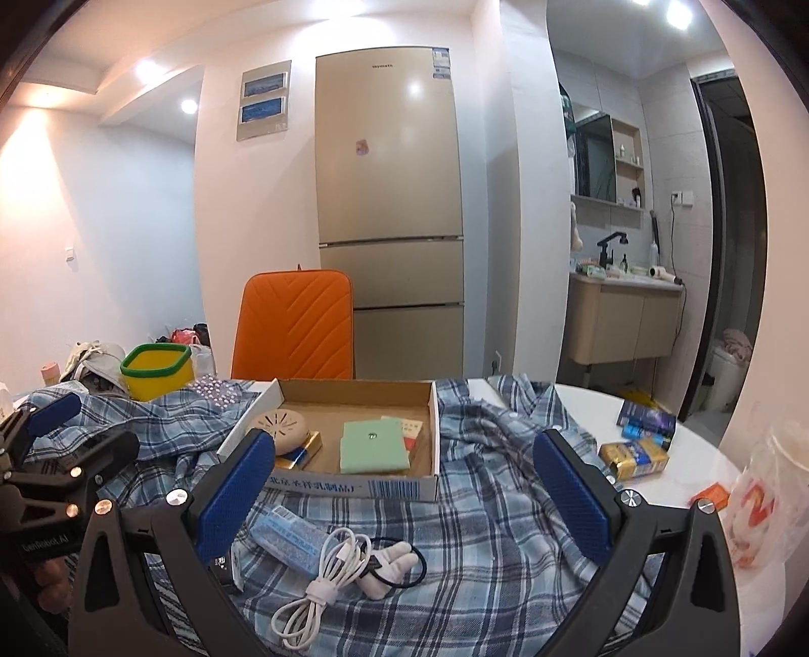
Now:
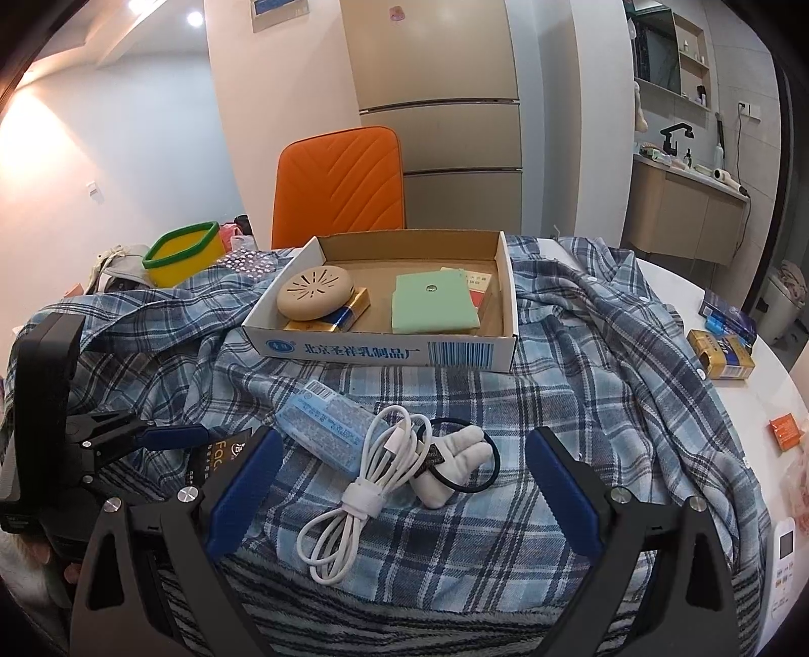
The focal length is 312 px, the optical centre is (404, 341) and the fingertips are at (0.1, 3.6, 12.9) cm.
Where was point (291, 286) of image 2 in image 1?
[257, 424]
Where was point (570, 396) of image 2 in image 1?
[482, 516]
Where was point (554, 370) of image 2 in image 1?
[472, 497]
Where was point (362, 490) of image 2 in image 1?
[321, 585]
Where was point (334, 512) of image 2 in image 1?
[300, 601]
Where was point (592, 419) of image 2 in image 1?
[503, 532]
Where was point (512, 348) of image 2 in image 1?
[435, 484]
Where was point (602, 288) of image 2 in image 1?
[519, 424]
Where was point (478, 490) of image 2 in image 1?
[409, 587]
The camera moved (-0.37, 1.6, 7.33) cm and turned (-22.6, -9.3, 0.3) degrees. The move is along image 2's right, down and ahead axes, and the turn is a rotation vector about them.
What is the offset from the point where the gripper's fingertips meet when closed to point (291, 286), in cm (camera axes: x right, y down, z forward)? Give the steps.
Same point in image 1: (257, 424)
Lens distortion: too large to triangulate
Depth ≈ 30.2 cm
Right of the camera ≈ -11.6 cm
Down from the camera ≈ -5.6 cm
From the fingertips = (right, down, depth) - fingertips = (-11.6, -5.6, 30.2) - (0.1, 3.6, 12.9) = (-11.7, -9.2, 17.3) cm
Between the fingers? no
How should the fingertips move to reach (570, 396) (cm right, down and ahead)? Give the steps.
Same point in image 1: (482, 516)
Lens distortion: too large to triangulate
Depth ≈ 19.1 cm
Right of the camera ≈ 11.5 cm
Down from the camera ≈ 3.8 cm
From the fingertips = (right, down, depth) - fingertips = (11.5, 3.8, 19.1) - (0.1, 3.6, 12.9) = (11.4, 0.2, 6.2) cm
Between the fingers? no
